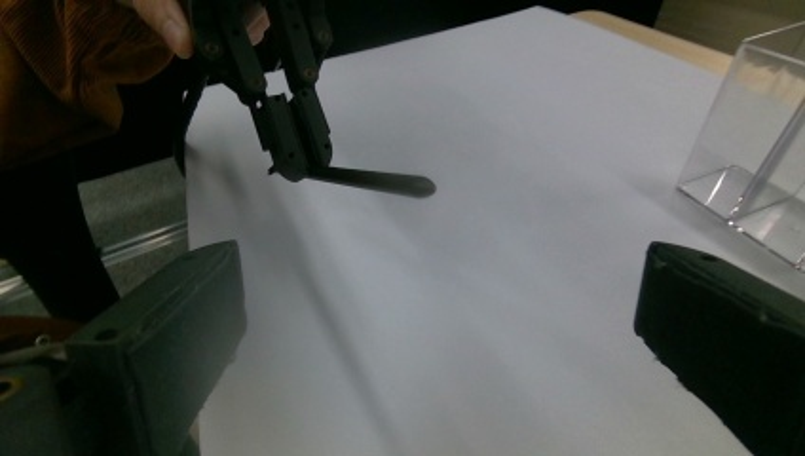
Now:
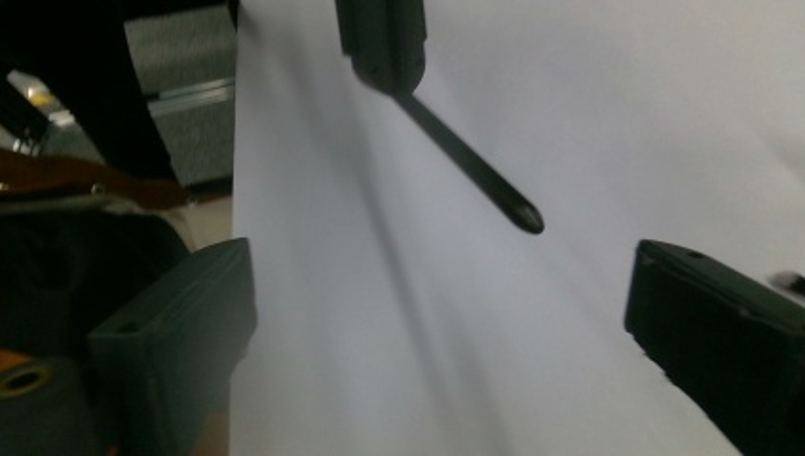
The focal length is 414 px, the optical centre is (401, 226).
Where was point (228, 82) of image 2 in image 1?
[172, 227]
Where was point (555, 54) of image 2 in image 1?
[457, 143]
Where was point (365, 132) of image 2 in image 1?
[309, 227]
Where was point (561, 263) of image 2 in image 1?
[495, 301]
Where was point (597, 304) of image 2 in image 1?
[532, 328]
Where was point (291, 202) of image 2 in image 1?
[248, 297]
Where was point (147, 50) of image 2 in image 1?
[88, 210]
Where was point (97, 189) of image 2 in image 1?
[43, 339]
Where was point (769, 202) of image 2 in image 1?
[645, 221]
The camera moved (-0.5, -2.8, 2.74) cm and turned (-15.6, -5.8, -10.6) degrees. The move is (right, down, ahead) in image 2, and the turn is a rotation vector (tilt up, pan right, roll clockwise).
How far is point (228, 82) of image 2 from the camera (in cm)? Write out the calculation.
Match in image 1: (172, 227)
Lens distortion: small
Without the rotation = (172, 227) rotated by (15.6, 5.8, 10.6) degrees = (228, 76)
Parallax in y = 76 - 82 = -6 px, too small to triangulate
Depth by eye ≈ 129.5 cm
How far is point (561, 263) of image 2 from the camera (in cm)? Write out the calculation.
Match in image 1: (495, 301)
Lens distortion: small
Without the rotation = (495, 301) rotated by (15.6, 5.8, 10.6) degrees = (533, 208)
Parallax in y = 208 - 263 = -55 px
Pixels from centre = 208 - 226 = -18 px
Depth = (focal length · move down - pixels from centre · move ahead) / parallax = (414 · (-2.8) - (-18) · 2.74) / (-55) = (-1159.2 - (-49.32)) / (-55) = -1109.88 / (-55) = 20.2 cm
